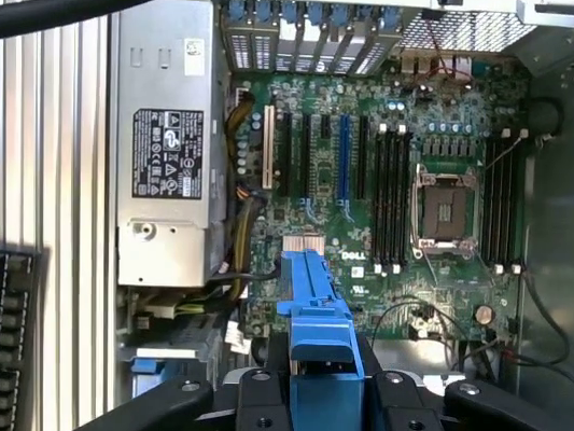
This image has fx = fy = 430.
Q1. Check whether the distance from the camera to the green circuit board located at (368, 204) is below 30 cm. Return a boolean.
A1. false

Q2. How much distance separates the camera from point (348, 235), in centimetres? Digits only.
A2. 46.7

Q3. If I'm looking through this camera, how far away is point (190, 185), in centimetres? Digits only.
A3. 30.9

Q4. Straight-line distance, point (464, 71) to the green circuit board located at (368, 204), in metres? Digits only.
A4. 0.167

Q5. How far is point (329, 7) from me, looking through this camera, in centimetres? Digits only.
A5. 33.3

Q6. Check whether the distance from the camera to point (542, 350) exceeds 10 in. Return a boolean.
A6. true

